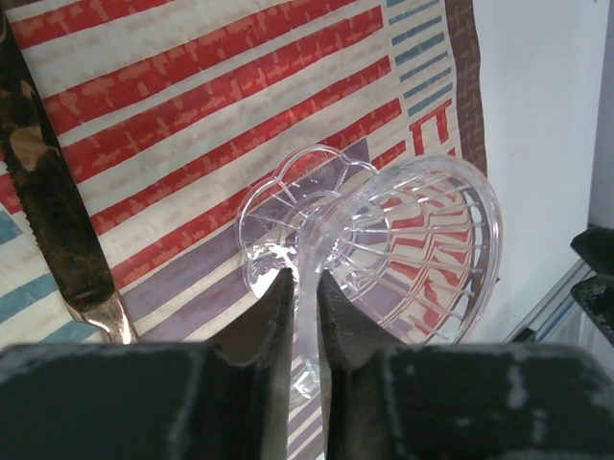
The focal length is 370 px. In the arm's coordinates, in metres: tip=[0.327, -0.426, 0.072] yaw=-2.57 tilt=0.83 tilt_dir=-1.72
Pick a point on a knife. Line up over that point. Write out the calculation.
Knife: pixel (45, 187)
Spot straight below the gripper: (242, 242)
Offset right in the picture ≈ -0.078 m
Offset up in the picture ≈ 0.037 m
Picture right, in the arm's axes = (cos(yaw), sin(yaw)) = (cos(-2.57), sin(-2.57)) = (-0.841, -0.541)
Picture up, in the arm's axes = (-sin(yaw), cos(yaw)) = (0.541, -0.841)
Move = offset right * picture right + offset up * picture up = -0.078 * (-0.841, -0.541) + 0.037 * (0.541, -0.841) = (0.086, 0.011) m
Target = tip + move = (0.327, -0.426) + (0.086, 0.011) = (0.413, -0.415) m
Distance to move = sqrt(0.086^2 + 0.011^2) = 0.087 m
Already lined up (within 0.02 m)? 0.087 >= 0.02, so no
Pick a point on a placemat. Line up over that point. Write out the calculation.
Placemat: pixel (179, 100)
Spot straight below the gripper: (242, 242)
Offset right in the picture ≈ -0.025 m
Offset up in the picture ≈ 0.068 m
Picture right, in the arm's axes = (cos(yaw), sin(yaw)) = (cos(-2.57), sin(-2.57)) = (-0.841, -0.541)
Picture up, in the arm's axes = (-sin(yaw), cos(yaw)) = (0.541, -0.841)
Move = offset right * picture right + offset up * picture up = -0.025 * (-0.841, -0.541) + 0.068 * (0.541, -0.841) = (0.058, -0.044) m
Target = tip + move = (0.327, -0.426) + (0.058, -0.044) = (0.385, -0.470) m
Distance to move = sqrt(0.058^2 + (-0.044)^2) = 0.073 m
Already lined up (within 0.02 m)? 0.073 >= 0.02, so no
